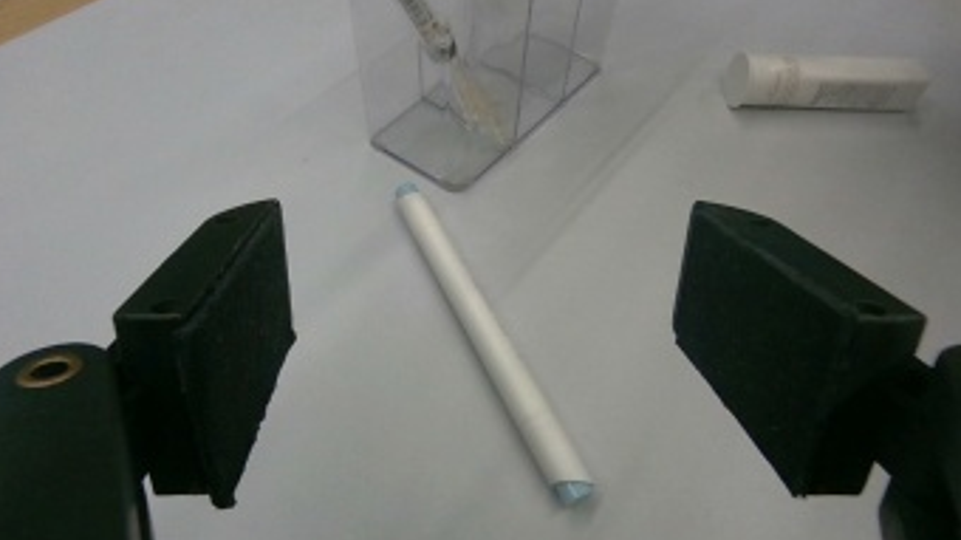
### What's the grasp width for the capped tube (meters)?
about 0.024 m

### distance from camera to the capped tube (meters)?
about 0.293 m

